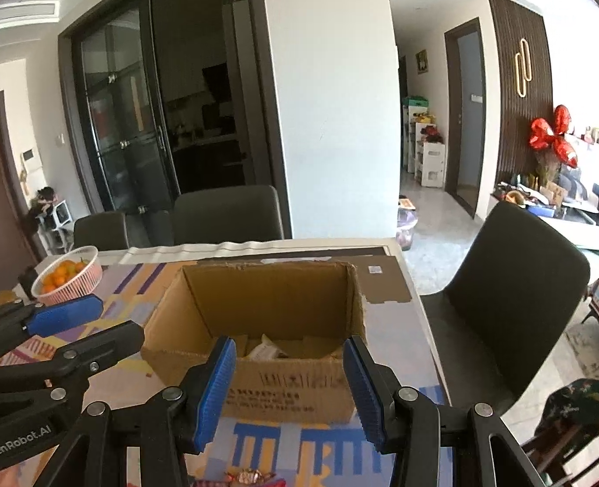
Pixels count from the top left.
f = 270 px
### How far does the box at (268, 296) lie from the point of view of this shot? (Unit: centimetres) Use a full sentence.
Seen from the camera, the box at (268, 296) lies at a depth of 36 cm.

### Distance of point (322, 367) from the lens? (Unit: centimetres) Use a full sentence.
Looking through the camera, point (322, 367) is about 21 cm away.

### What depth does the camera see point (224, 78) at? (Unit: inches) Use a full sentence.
The depth of point (224, 78) is 118 in.

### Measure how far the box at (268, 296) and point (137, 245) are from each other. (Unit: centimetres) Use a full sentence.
From the box at (268, 296) to point (137, 245) it is 200 cm.

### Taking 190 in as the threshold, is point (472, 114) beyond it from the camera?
no

